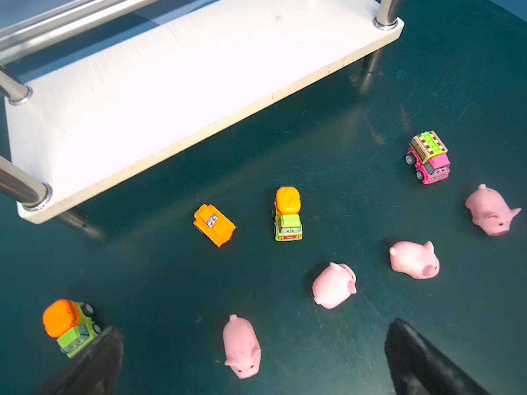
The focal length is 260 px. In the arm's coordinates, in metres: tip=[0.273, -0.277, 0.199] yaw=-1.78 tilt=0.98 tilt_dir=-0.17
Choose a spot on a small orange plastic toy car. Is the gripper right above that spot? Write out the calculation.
Small orange plastic toy car: at (211, 221)
Spot straight below the gripper: (261, 341)
Error right in the image ≈ -0.051 m
Error up in the image ≈ 0.104 m
Image right, in the arm's axes = (cos(yaw), sin(yaw)) = (cos(-1.78), sin(-1.78)) = (-0.208, -0.978)
Image up, in the arm's axes = (-sin(yaw), cos(yaw)) = (0.978, -0.208)
Move = error right * image right + error up * image up = -0.051 * (-0.208, -0.978) + 0.104 * (0.978, -0.208) = (0.112, 0.028) m
Target = tip + move = (0.273, -0.277) + (0.112, 0.028) = (0.385, -0.249) m
Distance to move = sqrt(0.112^2 + 0.028^2) = 0.115 m
Lined up (within 0.02 m)? 0.115 >= 0.02, so no
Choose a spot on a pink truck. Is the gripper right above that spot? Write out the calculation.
Pink truck: at (425, 155)
Spot straight below the gripper: (261, 341)
Error right in the image ≈ 0.191 m
Error up in the image ≈ 0.166 m
Image right, in the arm's axes = (cos(yaw), sin(yaw)) = (cos(-1.78), sin(-1.78)) = (-0.208, -0.978)
Image up, in the arm's axes = (-sin(yaw), cos(yaw)) = (0.978, -0.208)
Move = error right * image right + error up * image up = 0.191 * (-0.208, -0.978) + 0.166 * (0.978, -0.208) = (0.123, -0.221) m
Target = tip + move = (0.273, -0.277) + (0.123, -0.221) = (0.396, -0.498) m
Distance to move = sqrt(0.123^2 + (-0.221)^2) = 0.253 m
Lined up (within 0.02 m)? 0.253 >= 0.02, so no
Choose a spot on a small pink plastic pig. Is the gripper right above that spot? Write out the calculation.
Small pink plastic pig: at (493, 215)
Spot straight below the gripper: (261, 341)
Error right in the image ≈ 0.239 m
Error up in the image ≈ 0.100 m
Image right, in the arm's axes = (cos(yaw), sin(yaw)) = (cos(-1.78), sin(-1.78)) = (-0.208, -0.978)
Image up, in the arm's axes = (-sin(yaw), cos(yaw)) = (0.978, -0.208)
Move = error right * image right + error up * image up = 0.239 * (-0.208, -0.978) + 0.100 * (0.978, -0.208) = (0.048, -0.255) m
Target = tip + move = (0.273, -0.277) + (0.048, -0.255) = (0.321, -0.532) m
Distance to move = sqrt(0.048^2 + (-0.255)^2) = 0.259 m
Lined up (within 0.02 m)? 0.259 >= 0.02, so no
